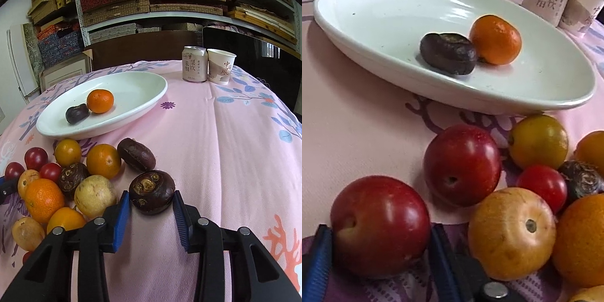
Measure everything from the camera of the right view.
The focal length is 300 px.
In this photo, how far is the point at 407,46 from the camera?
243 millimetres

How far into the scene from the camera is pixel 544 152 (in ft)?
0.565

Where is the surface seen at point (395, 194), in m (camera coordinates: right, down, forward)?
(-0.021, 0.016, 0.110)

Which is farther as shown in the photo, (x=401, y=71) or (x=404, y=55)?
(x=404, y=55)

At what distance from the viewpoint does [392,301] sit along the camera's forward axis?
0.114 m

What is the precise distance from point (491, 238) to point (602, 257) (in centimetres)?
5.7

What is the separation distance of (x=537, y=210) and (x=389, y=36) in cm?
19.4

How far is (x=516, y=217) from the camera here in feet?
0.411

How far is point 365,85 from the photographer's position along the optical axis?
0.198 metres

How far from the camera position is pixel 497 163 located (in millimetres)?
145

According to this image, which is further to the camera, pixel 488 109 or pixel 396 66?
pixel 488 109

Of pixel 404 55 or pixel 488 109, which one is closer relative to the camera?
pixel 488 109

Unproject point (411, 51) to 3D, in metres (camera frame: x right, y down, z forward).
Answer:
(-0.032, -0.082, 0.237)

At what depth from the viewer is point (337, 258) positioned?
0.347 feet

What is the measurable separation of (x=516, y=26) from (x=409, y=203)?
0.969 feet

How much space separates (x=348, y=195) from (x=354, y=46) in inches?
3.84

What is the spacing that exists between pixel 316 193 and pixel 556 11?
42.6cm

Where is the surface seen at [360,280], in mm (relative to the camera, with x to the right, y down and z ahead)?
(-38, 56, 116)

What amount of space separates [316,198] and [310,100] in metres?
0.074

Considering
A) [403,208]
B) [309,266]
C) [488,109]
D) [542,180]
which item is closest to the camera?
[309,266]

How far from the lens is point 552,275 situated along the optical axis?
147 millimetres

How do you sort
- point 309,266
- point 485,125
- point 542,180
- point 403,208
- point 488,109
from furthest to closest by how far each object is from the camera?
point 485,125, point 488,109, point 542,180, point 403,208, point 309,266

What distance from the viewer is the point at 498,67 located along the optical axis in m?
0.257
